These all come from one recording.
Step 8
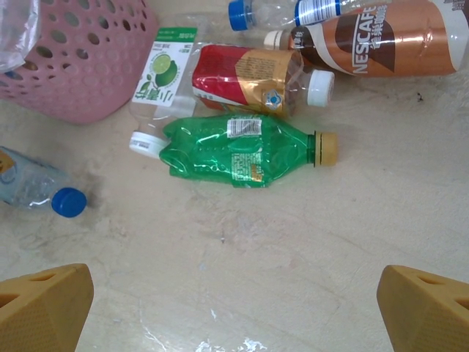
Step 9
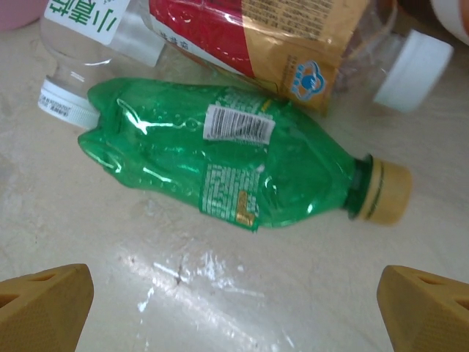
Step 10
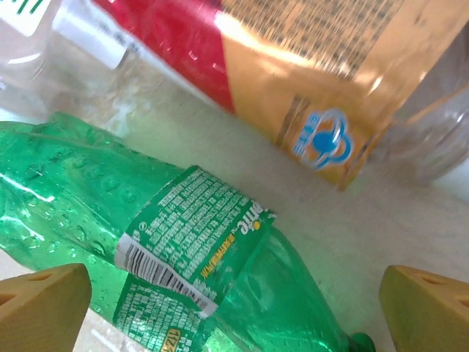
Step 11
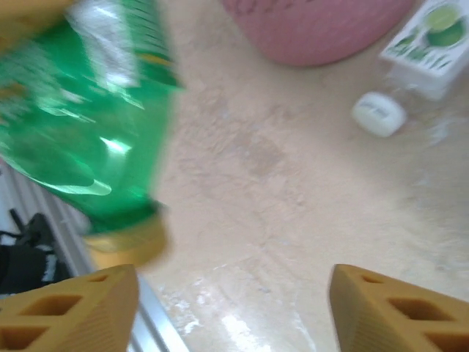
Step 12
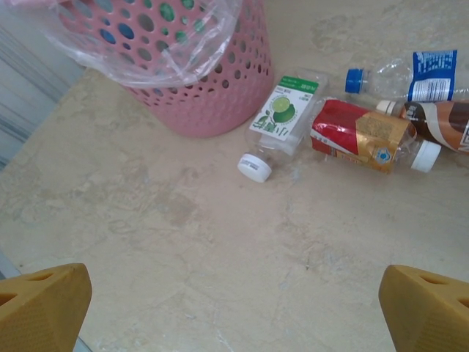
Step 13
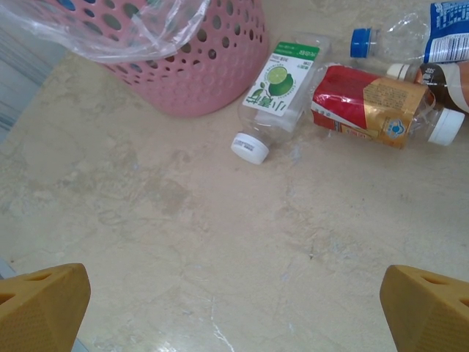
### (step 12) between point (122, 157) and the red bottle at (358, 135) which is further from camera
point (122, 157)

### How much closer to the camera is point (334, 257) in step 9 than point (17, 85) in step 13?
44.0 cm

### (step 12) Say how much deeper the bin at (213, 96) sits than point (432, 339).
approximately 28.8 cm

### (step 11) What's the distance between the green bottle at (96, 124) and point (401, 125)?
approximately 26.1 cm

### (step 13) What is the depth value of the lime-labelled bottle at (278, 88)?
approximately 31.6 cm

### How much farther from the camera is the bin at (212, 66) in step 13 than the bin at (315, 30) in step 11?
5.4 cm

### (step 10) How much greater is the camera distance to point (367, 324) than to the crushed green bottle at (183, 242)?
approximately 3.3 cm

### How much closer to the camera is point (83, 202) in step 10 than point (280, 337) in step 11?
17.2 cm

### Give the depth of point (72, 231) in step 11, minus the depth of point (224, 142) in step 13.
7.1 cm

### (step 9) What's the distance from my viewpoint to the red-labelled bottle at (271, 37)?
approximately 11.4 cm

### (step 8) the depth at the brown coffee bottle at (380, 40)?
approximately 21.9 cm

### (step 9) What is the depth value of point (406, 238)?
approximately 14.7 cm

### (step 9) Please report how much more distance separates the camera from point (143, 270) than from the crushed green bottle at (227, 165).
approximately 5.1 cm

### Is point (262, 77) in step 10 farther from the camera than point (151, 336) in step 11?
no

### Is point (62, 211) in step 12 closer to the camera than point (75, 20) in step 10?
no

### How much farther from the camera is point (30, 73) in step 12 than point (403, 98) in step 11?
34.6 cm

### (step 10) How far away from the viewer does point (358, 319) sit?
approximately 10.6 cm

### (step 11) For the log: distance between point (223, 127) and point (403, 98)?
approximately 19.2 cm

